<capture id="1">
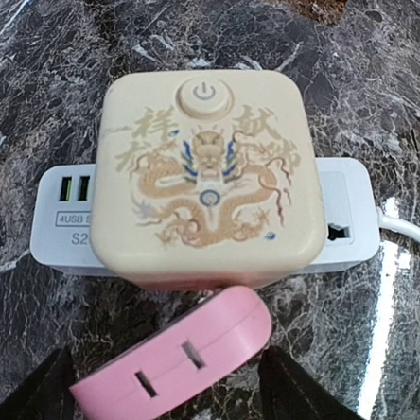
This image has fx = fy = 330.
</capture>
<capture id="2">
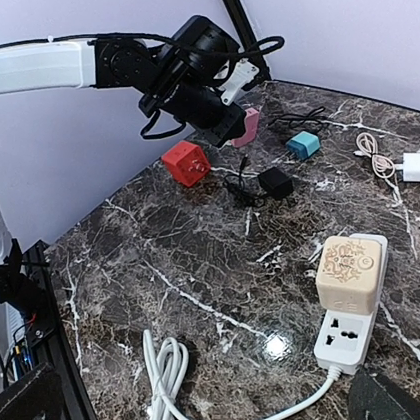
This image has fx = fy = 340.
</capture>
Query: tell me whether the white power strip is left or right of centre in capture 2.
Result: right
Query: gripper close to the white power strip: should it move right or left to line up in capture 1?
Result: left
